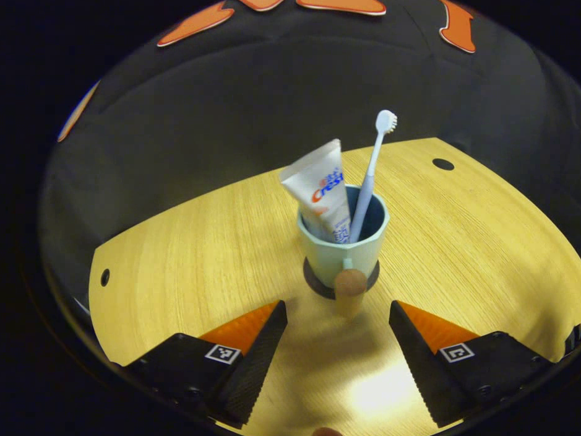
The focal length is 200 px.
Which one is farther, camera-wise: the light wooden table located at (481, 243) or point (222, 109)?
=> point (222, 109)
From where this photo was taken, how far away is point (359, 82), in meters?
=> 0.25 meters
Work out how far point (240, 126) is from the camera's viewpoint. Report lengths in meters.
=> 0.29 meters
